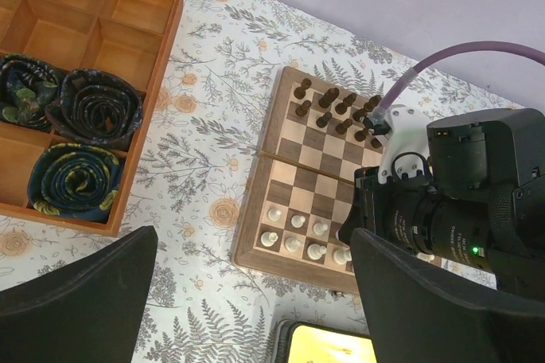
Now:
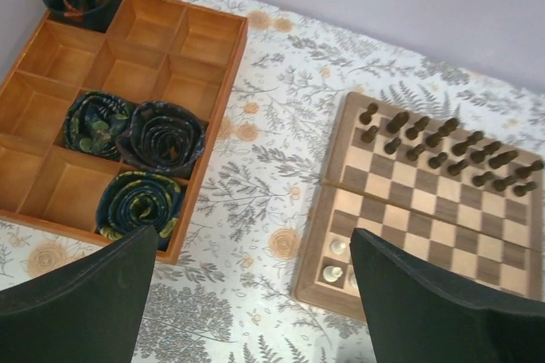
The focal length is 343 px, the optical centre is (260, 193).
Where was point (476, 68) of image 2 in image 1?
[398, 48]
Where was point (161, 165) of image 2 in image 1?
[97, 137]
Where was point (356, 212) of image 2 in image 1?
[291, 182]
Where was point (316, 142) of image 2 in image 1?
[253, 115]
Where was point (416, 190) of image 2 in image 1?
[344, 161]
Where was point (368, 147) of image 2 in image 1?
[302, 121]
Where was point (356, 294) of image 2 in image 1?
[290, 257]
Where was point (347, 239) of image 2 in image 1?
[282, 207]
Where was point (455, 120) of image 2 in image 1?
[379, 97]
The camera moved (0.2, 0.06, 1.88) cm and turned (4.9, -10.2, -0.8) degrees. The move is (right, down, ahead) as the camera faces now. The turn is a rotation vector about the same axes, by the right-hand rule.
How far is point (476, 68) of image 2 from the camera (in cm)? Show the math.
In image 1: (398, 48)
Lens distortion: small
Corrected for the turn = (398, 48) rotated by (-4.9, 10.2, 0.8) degrees = (471, 72)
Shift in x = 471 - 476 = -5 px, too small to triangulate
Depth by eye ≈ 54.4 cm
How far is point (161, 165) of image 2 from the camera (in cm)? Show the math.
In image 1: (97, 137)
Lens distortion: small
Corrected for the turn = (97, 137) rotated by (-4.9, 10.2, 0.8) degrees = (168, 168)
Shift in x = 168 - 161 = 7 px, too small to triangulate
Depth by eye ≈ 39.0 cm
